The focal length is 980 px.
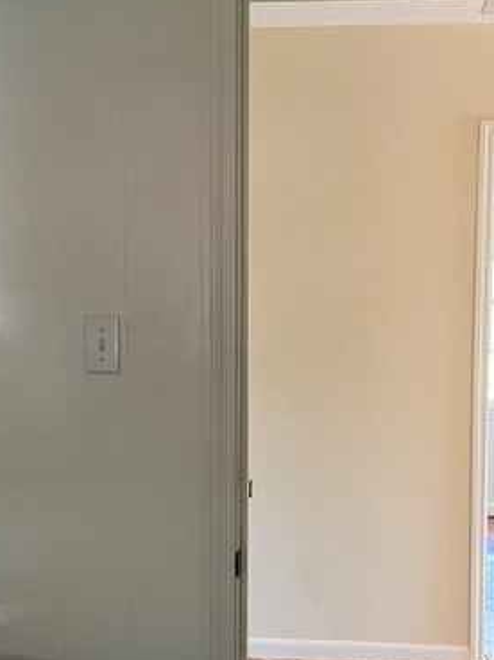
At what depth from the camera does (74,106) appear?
6.35 feet

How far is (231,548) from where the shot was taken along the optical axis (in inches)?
75.6

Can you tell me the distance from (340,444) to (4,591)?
195 centimetres

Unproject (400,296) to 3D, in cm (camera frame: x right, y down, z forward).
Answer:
(57, -12, 370)

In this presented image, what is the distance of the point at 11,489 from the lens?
1.98m

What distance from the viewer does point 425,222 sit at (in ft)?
12.1

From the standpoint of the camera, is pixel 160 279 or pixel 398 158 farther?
pixel 398 158

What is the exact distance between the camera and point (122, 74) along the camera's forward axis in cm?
192

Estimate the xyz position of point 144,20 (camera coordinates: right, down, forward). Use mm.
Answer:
(-196, -585, 1914)

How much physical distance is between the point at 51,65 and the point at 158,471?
0.82 meters

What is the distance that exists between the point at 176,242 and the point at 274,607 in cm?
227

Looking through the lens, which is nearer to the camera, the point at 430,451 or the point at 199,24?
the point at 199,24

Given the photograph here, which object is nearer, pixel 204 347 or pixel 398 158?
pixel 204 347

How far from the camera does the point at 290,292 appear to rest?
12.3ft

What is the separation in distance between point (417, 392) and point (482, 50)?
1261 mm

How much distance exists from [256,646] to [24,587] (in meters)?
2.00

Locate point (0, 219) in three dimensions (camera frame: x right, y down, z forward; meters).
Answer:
(-0.49, -0.22, 1.96)

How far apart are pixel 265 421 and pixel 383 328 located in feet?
1.88

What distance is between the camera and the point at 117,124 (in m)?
1.93

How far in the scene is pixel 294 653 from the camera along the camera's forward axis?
12.4 ft

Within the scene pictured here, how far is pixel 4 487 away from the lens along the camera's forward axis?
78.2 inches
